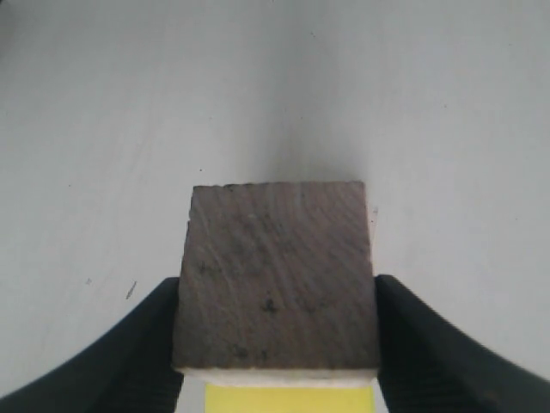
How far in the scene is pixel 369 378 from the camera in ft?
0.23

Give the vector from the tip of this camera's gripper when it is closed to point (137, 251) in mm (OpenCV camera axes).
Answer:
(-105, 14, 203)

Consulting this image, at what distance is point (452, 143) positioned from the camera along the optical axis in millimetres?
383

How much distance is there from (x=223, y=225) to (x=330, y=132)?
285 mm

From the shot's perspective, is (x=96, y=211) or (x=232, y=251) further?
(x=96, y=211)

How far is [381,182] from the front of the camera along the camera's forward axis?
0.36 metres

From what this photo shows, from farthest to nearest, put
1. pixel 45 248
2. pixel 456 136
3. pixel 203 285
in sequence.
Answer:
pixel 456 136
pixel 45 248
pixel 203 285

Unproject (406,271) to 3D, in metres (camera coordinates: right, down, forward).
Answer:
(0.101, 0.062, 0.323)

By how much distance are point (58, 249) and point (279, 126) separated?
20.6cm

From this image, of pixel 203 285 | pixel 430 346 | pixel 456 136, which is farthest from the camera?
pixel 456 136

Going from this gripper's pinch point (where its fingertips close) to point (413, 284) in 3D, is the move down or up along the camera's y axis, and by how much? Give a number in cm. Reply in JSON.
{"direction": "down", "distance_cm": 3.7}

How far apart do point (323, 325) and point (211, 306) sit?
0.03 metres

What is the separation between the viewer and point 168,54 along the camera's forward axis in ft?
1.40

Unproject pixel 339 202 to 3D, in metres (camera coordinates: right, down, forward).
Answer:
(0.018, 0.004, 0.112)

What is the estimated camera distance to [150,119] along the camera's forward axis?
0.39 m

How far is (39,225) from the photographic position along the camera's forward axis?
331 millimetres

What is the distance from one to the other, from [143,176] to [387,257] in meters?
0.21

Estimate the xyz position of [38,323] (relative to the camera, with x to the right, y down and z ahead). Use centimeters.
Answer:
(-16.3, 9.2, 29.6)

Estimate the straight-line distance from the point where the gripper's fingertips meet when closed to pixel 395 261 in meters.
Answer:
0.23

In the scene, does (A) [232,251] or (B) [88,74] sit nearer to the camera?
(A) [232,251]

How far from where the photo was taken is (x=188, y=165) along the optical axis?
0.36m

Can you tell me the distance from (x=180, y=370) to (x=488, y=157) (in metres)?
0.35

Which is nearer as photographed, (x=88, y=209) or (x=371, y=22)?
(x=88, y=209)

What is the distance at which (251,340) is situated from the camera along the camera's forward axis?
0.08 metres

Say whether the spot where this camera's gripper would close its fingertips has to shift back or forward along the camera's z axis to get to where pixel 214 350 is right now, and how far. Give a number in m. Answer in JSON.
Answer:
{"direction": "back", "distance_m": 0.023}

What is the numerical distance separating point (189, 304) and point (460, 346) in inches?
2.39

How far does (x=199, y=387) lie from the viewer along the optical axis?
0.219ft
